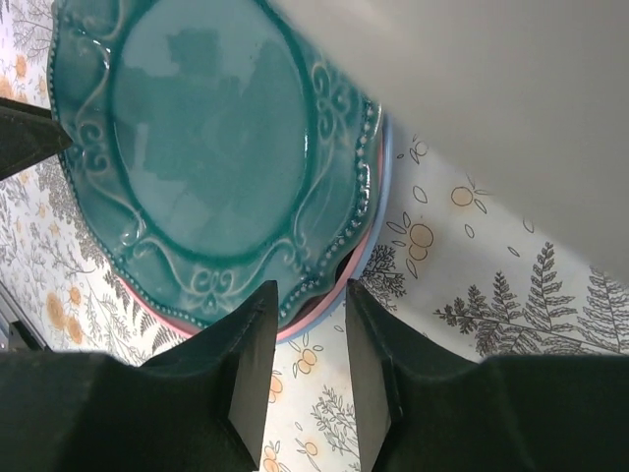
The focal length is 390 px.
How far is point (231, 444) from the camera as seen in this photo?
0.221 feet

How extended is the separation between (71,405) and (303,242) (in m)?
0.137

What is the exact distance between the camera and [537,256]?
5.74 inches

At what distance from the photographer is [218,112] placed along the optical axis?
18.7cm

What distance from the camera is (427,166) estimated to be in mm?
164

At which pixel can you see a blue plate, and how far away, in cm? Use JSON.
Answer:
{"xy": [385, 167], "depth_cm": 14.3}

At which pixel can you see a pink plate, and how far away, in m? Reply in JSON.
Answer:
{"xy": [313, 317], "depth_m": 0.170}

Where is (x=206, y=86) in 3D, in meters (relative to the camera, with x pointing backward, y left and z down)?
(-0.186, 0.052, -0.075)

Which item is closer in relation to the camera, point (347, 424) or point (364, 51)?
point (364, 51)

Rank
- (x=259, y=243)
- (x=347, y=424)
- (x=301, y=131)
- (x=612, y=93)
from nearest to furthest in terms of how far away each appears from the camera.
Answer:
(x=612, y=93), (x=301, y=131), (x=259, y=243), (x=347, y=424)

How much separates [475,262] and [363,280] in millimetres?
53

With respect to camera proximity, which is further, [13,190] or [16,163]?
[13,190]

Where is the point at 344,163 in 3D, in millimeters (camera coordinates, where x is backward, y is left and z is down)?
(-146, -11, -29)

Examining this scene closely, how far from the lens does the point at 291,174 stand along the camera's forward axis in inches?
6.75

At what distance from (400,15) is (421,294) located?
0.372ft

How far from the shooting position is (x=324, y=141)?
0.505 feet

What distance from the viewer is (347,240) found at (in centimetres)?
15.0

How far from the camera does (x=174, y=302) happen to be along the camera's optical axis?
21.5cm

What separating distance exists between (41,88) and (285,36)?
0.306 meters
